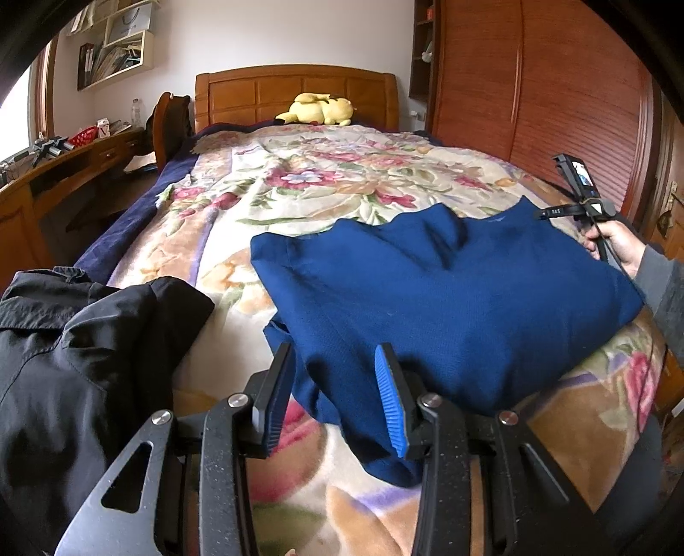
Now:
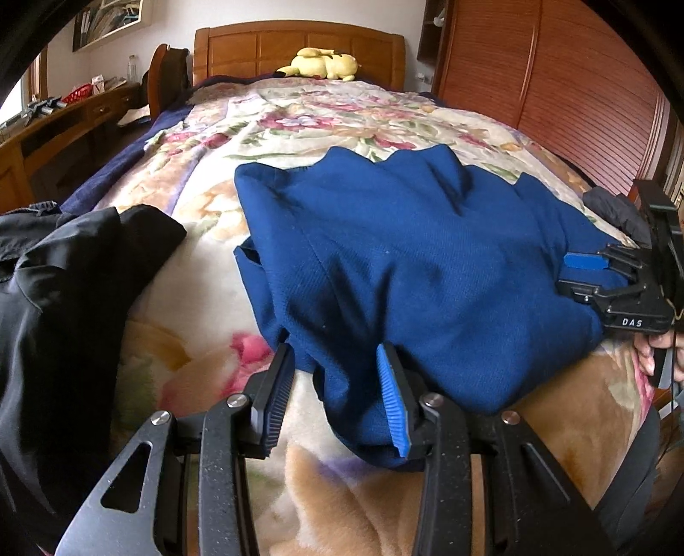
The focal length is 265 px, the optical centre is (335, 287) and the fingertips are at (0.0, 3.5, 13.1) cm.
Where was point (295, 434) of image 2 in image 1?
[331, 478]
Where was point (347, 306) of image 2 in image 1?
[366, 369]
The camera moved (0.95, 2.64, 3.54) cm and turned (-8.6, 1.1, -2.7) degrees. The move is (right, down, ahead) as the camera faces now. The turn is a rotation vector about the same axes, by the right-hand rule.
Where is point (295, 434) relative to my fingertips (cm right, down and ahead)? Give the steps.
In image 1: (331, 478)
Lens distortion: too large to triangulate
Depth ≈ 11.4 cm
Right of the camera ≈ -2.0 cm
Down from the camera ≈ 7.2 cm
Offset = (right, down, depth) − fingertips = (-2.0, 7.2, 11.4) − (0.0, 3.5, 13.1) = (-2.0, 3.7, -1.7) cm
Would the fingertips close on that exact spot? no
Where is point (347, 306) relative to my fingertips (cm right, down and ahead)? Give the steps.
In image 1: (366, 369)
Lens distortion: too large to triangulate
Depth ≈ 11.9 cm
Right of the camera = (x − centre x) × depth ÷ focal length = (347 − 335) × 11.9 ÷ 265 = 0.5 cm
Down from the camera = (y − centre y) × depth ÷ focal length = (306 − 287) × 11.9 ÷ 265 = 0.9 cm
Offset = (right, down, depth) − fingertips = (0.5, 0.9, 11.9) − (0.0, 3.5, 13.1) = (0.5, -2.6, -1.2) cm
Would the fingertips close on that exact spot? no
